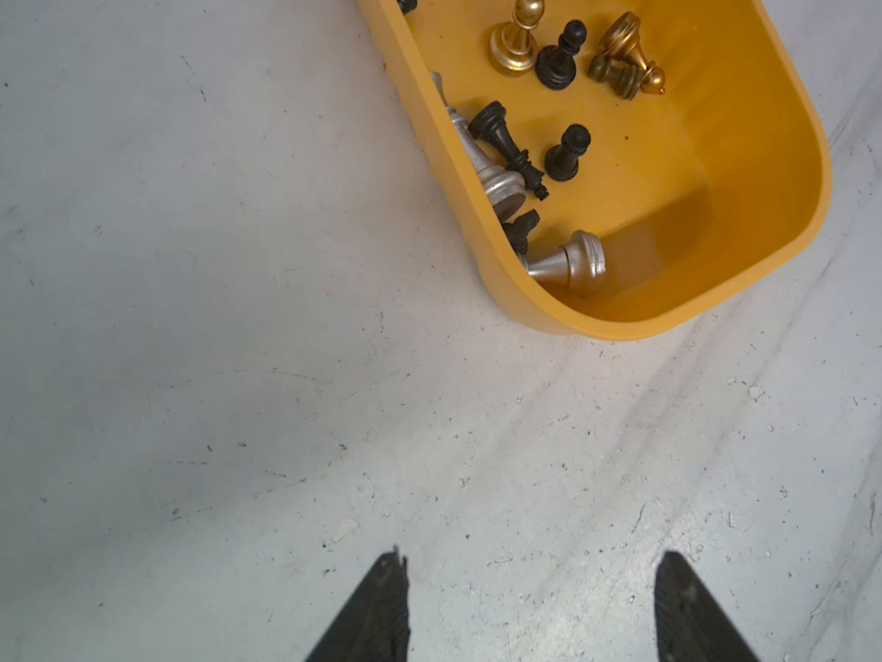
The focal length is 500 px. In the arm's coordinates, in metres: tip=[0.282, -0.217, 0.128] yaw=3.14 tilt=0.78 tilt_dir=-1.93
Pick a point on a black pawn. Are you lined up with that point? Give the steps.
Black pawn: pixel (557, 71)
Going straight down, the gripper lands at: (422, 498)
Gap right in the image: about 0.054 m
Gap up in the image: about 0.182 m
Image right, in the arm's axes = (cos(yaw), sin(yaw)) = (cos(3.14), sin(3.14)) = (-1.000, 0.002)
Image up, in the arm's axes = (-sin(yaw), cos(yaw)) = (-0.002, -1.000)
Move = gap right * image right + gap up * image up = 0.054 * (-1.000, 0.002) + 0.182 * (-0.002, -1.000) = (-0.054, -0.182) m
Target = tip + move = (0.282, -0.217) + (-0.054, -0.182) = (0.228, -0.399) m
Distance to move = sqrt((-0.054)^2 + (-0.182)^2) = 0.190 m
Lined up (within 0.02 m)? 0.190 >= 0.02, so no
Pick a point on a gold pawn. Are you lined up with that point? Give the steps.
Gold pawn: pixel (512, 37)
Going straight down, the gripper lands at: (422, 498)
Gap right in the image: about 0.030 m
Gap up in the image: about 0.189 m
Image right, in the arm's axes = (cos(yaw), sin(yaw)) = (cos(3.14), sin(3.14)) = (-1.000, 0.002)
Image up, in the arm's axes = (-sin(yaw), cos(yaw)) = (-0.002, -1.000)
Move = gap right * image right + gap up * image up = 0.030 * (-1.000, 0.002) + 0.189 * (-0.002, -1.000) = (-0.030, -0.189) m
Target = tip + move = (0.282, -0.217) + (-0.030, -0.189) = (0.252, -0.406) m
Distance to move = sqrt((-0.030)^2 + (-0.189)^2) = 0.191 m
Lined up (within 0.02 m)? 0.191 >= 0.02, so no
